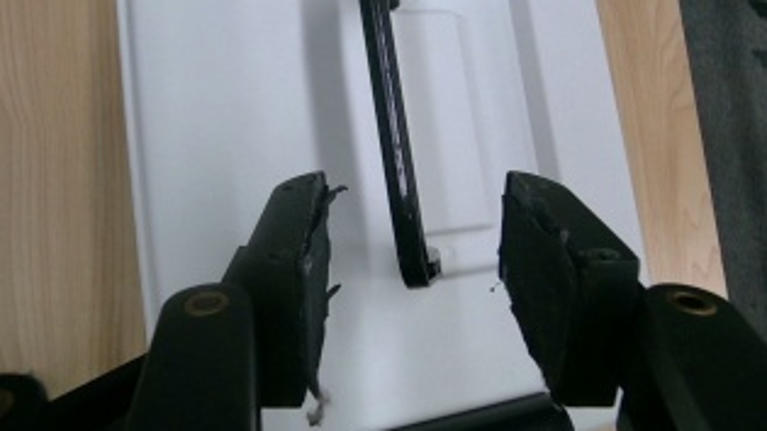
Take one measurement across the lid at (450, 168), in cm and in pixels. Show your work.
True size: about 17.7 cm
Edges: (134, 196), (624, 154)
Size in pixels = sqrt((624 - 134)^2 + (196 - 154)^2) = 492 px
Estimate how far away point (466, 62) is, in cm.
19.6
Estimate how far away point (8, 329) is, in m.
0.27
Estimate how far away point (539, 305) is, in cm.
8.4
